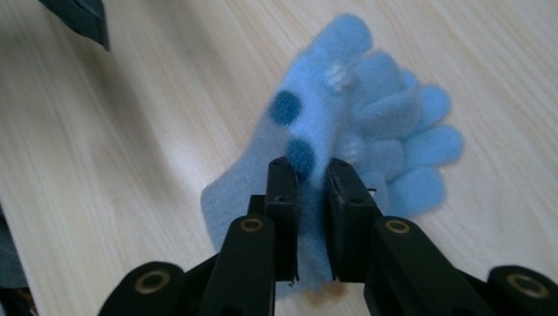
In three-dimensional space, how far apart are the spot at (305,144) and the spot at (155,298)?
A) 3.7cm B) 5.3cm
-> B)
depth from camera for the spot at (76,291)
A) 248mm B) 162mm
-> B)
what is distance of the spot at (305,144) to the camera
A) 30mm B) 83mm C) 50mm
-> B)
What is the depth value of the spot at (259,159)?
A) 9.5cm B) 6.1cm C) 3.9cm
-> A)
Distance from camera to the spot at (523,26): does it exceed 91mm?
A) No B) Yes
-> B)
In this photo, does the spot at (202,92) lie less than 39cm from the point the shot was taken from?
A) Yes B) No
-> A)
